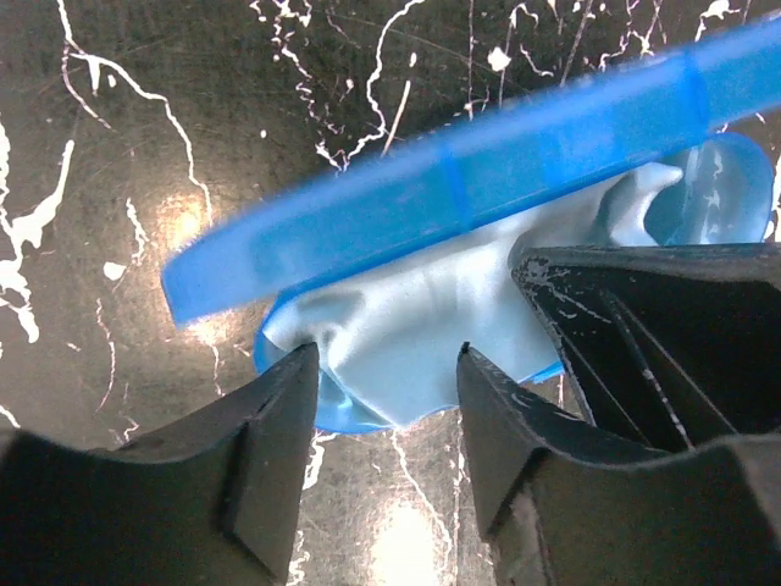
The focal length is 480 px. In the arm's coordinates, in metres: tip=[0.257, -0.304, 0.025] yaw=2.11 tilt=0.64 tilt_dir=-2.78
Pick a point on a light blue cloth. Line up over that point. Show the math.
Light blue cloth: pixel (415, 305)
Where the gripper would land: (382, 348)
Offset right in the image ≈ 0.011 m
Offset up in the image ≈ 0.014 m
Image right, in the arm's axes = (cos(yaw), sin(yaw)) = (cos(2.11), sin(2.11)) = (-0.513, 0.858)
Image up, in the arm's axes = (-sin(yaw), cos(yaw)) = (-0.858, -0.513)
Move = offset right × image right + offset up × image up = 0.011 × (-0.513, 0.858) + 0.014 × (-0.858, -0.513) = (-0.018, 0.002) m
New position = tip + move = (0.257, -0.304) + (-0.018, 0.002) = (0.239, -0.302) m
Distance to move = √((-0.018)² + 0.002²) = 0.018 m
Already lined up (within 0.02 m)? 0.018 < 0.02, so yes
